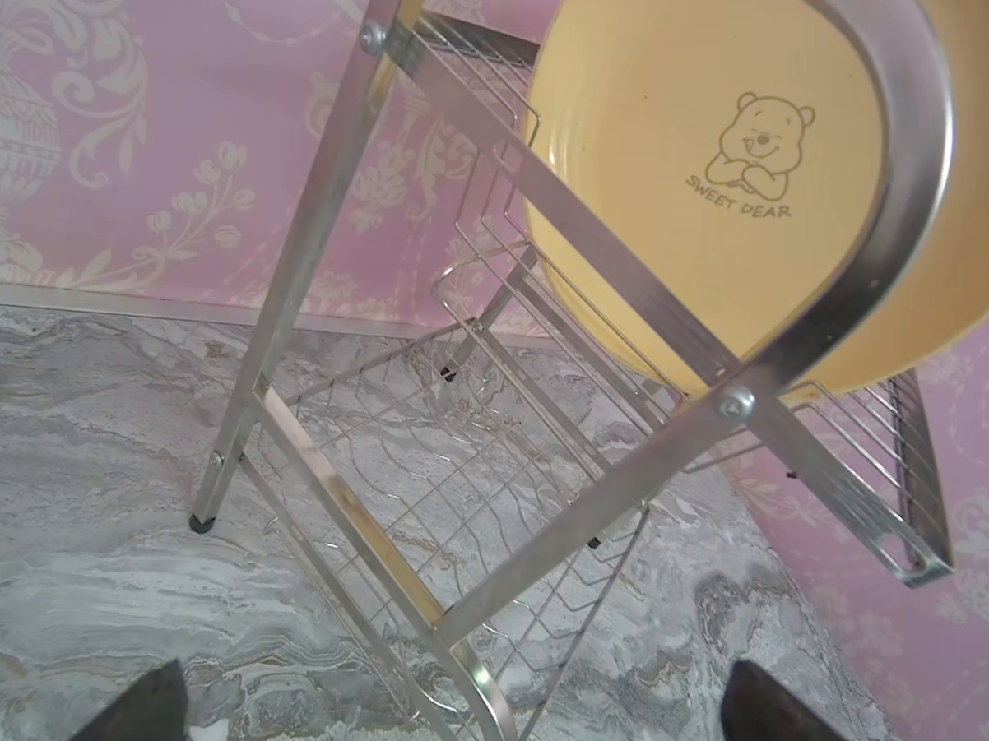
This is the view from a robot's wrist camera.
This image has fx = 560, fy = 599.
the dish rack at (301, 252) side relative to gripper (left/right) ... Left.
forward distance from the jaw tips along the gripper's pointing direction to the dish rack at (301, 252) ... 18 centimeters.
